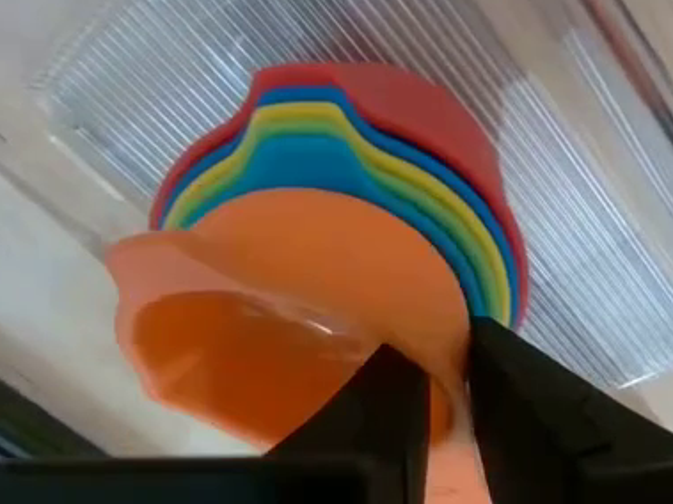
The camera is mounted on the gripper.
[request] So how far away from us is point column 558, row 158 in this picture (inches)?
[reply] ~6.4 inches
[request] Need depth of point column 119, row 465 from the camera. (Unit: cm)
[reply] ~3.7 centimeters
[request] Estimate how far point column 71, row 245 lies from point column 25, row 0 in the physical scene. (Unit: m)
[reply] ~0.084 meters
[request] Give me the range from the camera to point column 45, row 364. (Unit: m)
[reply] ~0.257 meters
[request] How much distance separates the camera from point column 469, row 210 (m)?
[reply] ~0.103 meters
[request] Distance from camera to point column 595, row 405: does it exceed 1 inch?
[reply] Yes
